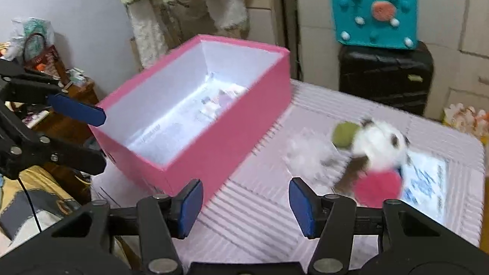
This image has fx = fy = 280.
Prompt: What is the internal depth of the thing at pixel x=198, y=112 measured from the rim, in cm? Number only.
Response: 10.2

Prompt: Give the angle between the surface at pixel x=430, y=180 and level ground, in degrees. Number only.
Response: 8

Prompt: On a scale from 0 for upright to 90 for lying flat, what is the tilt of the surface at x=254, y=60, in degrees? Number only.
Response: 4

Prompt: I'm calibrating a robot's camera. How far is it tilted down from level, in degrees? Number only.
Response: 43

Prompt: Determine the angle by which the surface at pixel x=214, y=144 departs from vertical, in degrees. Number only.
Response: 1

